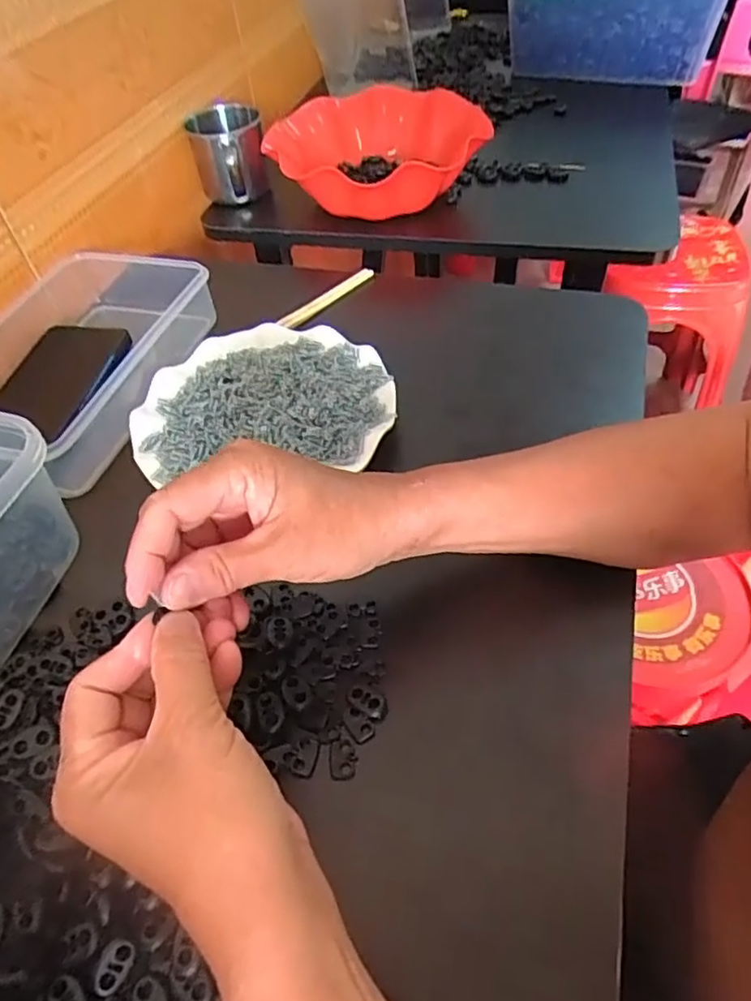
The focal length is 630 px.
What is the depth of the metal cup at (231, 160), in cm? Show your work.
Edge pixels: (227, 102), (227, 206)
Physical size ≈ 11.5 cm
Size in pixels = 206 - 102 = 104 px
Distance = focal length × physical size / size in pixels = 630 × 11.5 / 104 = 69.7 cm
